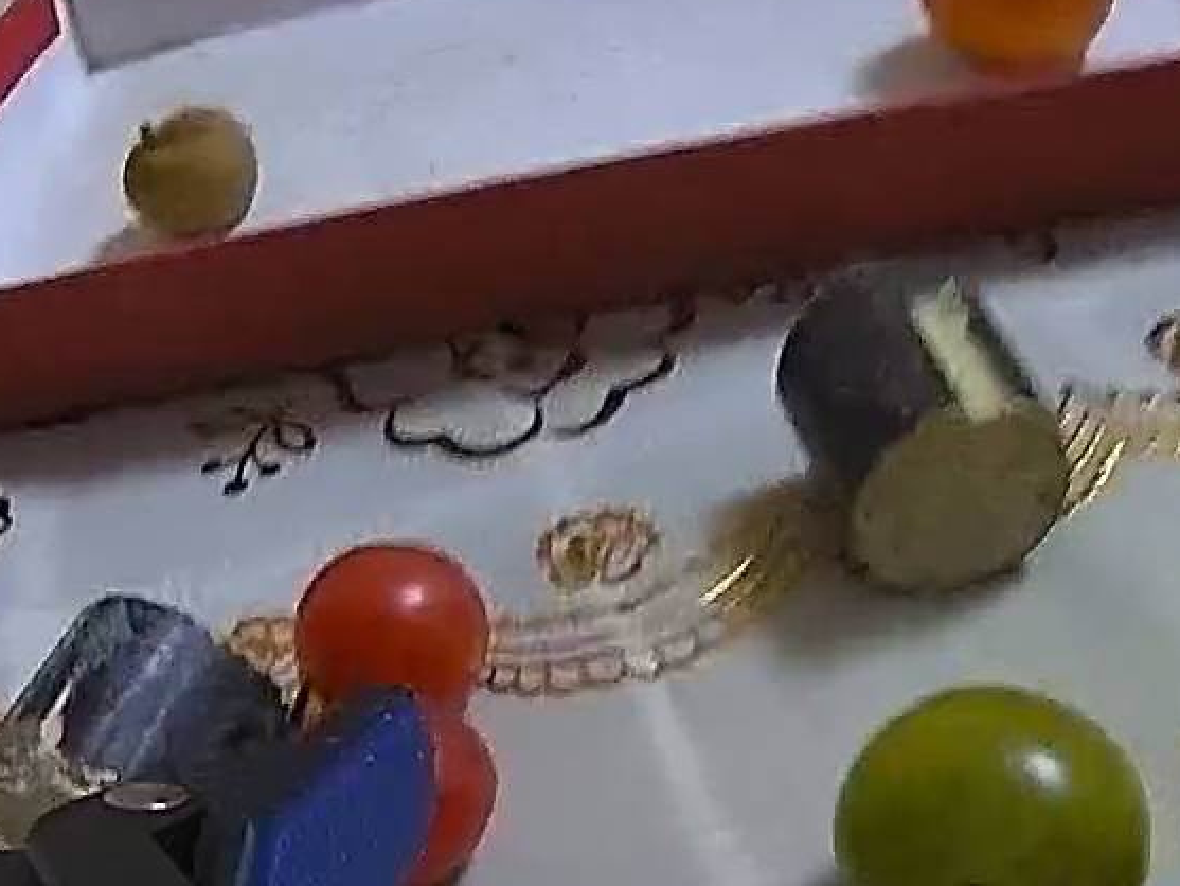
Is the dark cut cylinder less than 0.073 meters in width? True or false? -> true
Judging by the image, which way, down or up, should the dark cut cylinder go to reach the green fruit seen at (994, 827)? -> down
